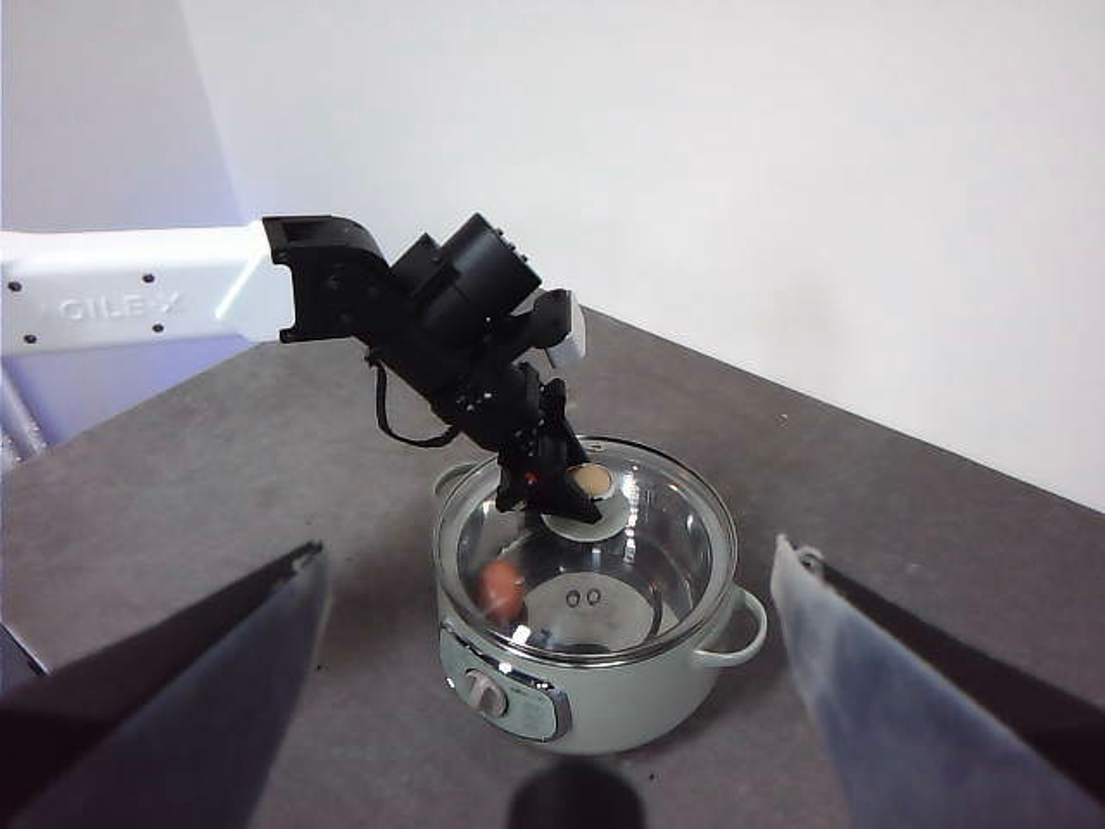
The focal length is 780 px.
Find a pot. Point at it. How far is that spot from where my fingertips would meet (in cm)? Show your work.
Where the fingertips would meet: pixel (565, 562), depth ≈ 13.4 cm
Pot: pixel (593, 660), depth ≈ 53.4 cm
Forward = object depth - fingertip depth = 53.4 - 13.4 = 40.0 cm
Right of the fingertips ≈ 1.8 cm
Down from the fingertips ≈ 14.5 cm
Total distance = √(forward² + right² + down²) = √(40.0² + 1.8² + 14.5²) = 42.6 cm
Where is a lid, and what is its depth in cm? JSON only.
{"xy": [608, 591], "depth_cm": 70.1}
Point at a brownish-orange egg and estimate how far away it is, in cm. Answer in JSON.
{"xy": [501, 579], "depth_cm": 66.0}
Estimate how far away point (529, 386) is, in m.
0.532
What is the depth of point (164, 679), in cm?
8.3
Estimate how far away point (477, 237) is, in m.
0.460
